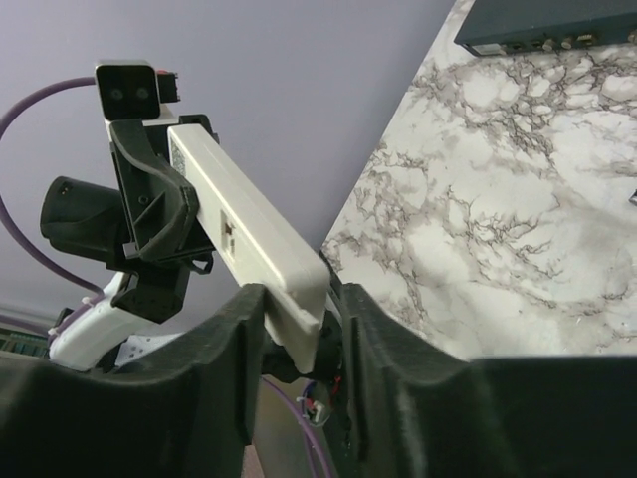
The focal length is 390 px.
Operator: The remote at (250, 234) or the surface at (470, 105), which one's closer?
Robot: the remote at (250, 234)
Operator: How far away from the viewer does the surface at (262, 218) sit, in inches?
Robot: 6.3 in
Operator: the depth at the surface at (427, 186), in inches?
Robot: 21.4 in
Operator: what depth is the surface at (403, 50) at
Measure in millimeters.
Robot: 702 mm
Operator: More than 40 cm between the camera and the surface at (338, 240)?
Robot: yes
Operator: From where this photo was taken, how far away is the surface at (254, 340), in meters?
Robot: 0.121 m
